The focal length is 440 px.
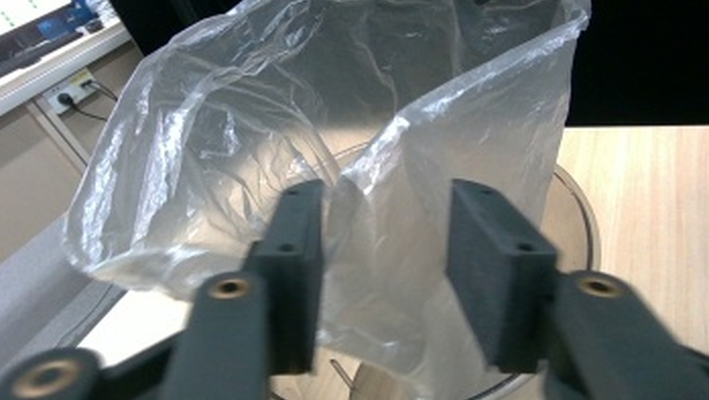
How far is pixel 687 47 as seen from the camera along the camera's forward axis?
874 mm

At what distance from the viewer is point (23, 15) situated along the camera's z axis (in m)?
1.626

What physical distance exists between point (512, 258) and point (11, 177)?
168.9 cm

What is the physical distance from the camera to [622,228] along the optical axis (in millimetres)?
355

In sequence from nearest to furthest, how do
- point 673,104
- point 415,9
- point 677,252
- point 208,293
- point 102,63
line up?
point 208,293 < point 415,9 < point 677,252 < point 673,104 < point 102,63

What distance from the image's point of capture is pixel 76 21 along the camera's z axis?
1738 mm

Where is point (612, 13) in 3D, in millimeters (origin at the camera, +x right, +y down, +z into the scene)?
(539, -391, 905)

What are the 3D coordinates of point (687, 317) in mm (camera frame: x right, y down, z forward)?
(218, 77, 288)

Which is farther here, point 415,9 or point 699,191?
point 699,191

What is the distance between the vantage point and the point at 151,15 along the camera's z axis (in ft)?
4.453

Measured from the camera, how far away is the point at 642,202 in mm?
368

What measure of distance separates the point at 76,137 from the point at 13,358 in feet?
2.588

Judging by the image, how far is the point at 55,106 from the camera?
4.625ft

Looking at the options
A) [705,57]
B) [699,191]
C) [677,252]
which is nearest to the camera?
[677,252]

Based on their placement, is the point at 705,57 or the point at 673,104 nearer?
the point at 705,57

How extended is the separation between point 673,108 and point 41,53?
1.874 m

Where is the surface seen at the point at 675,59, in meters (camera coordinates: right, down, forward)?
(0.663, -0.290, 0.897)

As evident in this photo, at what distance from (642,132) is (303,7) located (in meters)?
0.382

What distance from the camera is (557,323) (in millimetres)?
66

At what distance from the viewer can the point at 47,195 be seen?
1.455m

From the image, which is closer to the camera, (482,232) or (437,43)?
(482,232)

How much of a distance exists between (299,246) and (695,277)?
0.339 metres

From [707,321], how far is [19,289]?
89.30 inches
